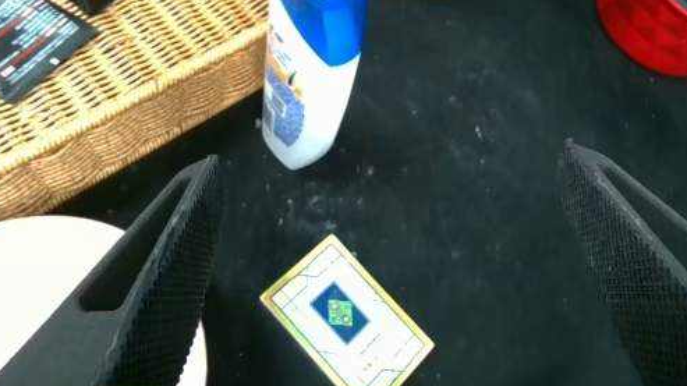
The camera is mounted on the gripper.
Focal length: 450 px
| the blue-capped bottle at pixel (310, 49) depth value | 207 mm |
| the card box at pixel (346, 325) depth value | 280 mm |
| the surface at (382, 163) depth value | 343 mm |
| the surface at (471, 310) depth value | 314 mm |
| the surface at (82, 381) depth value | 63 mm |
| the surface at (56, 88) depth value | 308 mm |
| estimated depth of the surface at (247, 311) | 288 mm |
